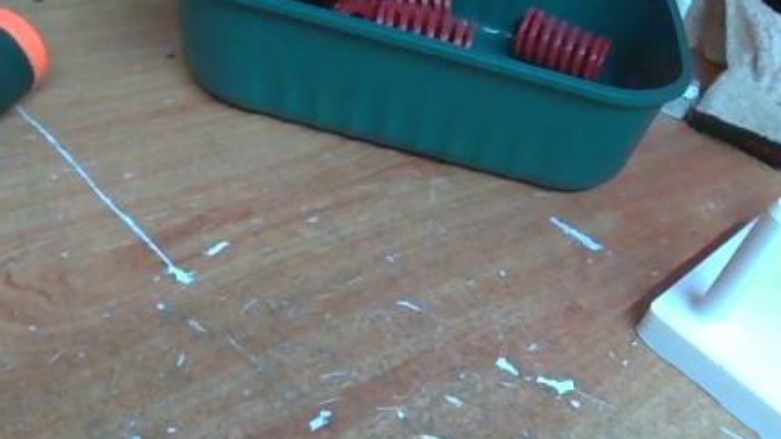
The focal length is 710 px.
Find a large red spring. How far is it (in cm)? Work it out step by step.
Location: (548, 42)
Endpoints: (517, 29), (603, 65)
Size in the image = √((603 − 517)² + (65 − 29)²) = 93 px
True size ≈ 5.3 cm
Depth = focal length × true size ÷ size in the image = 710 × 5.3 ÷ 93 = 40.5 cm
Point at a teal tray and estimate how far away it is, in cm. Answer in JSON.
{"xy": [277, 55], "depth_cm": 30.0}
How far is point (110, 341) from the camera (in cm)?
23.4
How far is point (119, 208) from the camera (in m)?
0.275
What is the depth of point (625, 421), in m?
0.261
